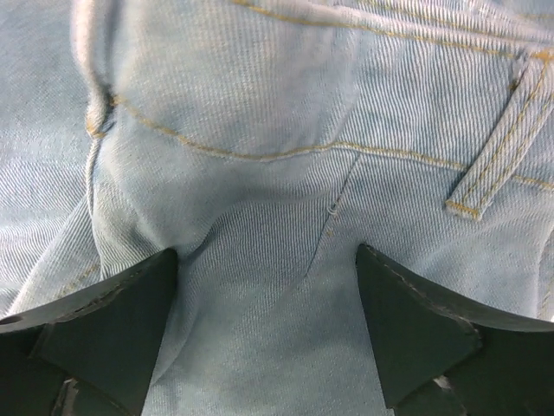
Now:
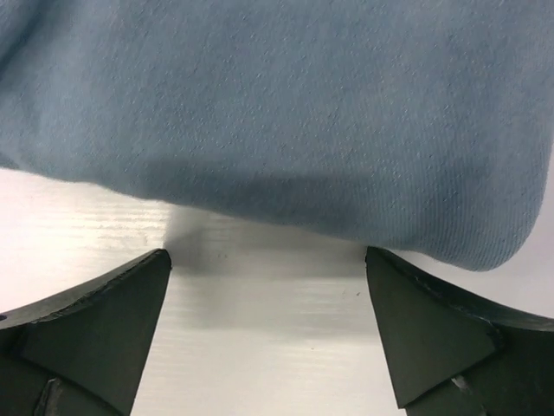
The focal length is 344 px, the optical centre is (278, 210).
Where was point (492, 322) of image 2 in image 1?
on the gripper
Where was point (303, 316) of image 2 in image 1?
out of view
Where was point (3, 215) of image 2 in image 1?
out of view
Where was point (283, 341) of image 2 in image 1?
out of view
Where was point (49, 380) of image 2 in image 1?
on the gripper
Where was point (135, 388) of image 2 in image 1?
on the gripper
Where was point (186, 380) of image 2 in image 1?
out of view
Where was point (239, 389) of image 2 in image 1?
out of view
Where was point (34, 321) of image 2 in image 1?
on the gripper
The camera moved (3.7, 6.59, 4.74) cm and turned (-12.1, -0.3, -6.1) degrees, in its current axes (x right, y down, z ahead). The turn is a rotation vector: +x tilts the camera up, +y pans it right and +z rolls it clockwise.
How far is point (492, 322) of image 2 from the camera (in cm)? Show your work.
Same point in image 1: it moves with the camera, so can't triangulate
Depth by eye: about 6.8 cm
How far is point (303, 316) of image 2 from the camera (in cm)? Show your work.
Same point in image 1: out of view, so can't triangulate
Depth by eye: about 16.3 cm
